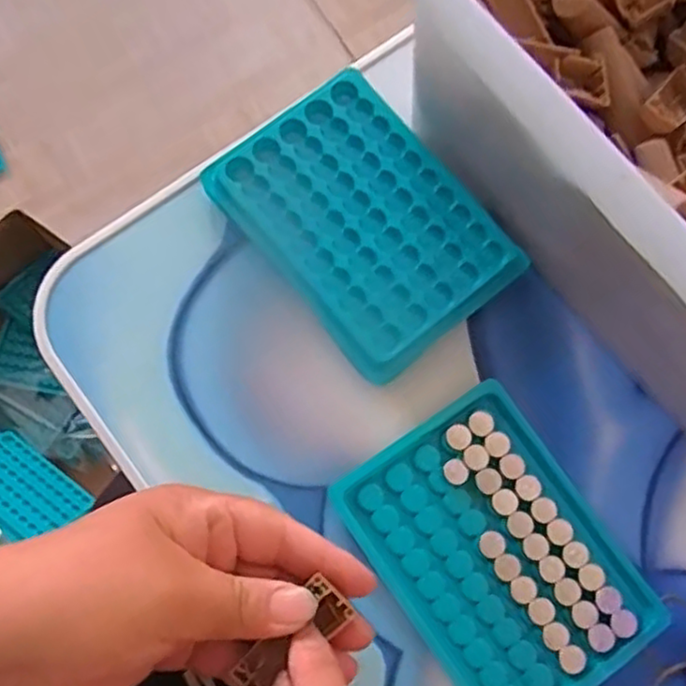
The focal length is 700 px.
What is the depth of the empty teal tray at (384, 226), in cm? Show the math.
Edge pixels: (276, 116), (454, 325)
True span ≈ 12.9 cm
Span in pixels = √((454 - 276)² + (325 - 116)²) = 275 px
Distance from the camera = focal length · true span / span in pixels = 700 · 12.9 / 275 = 32.8 cm
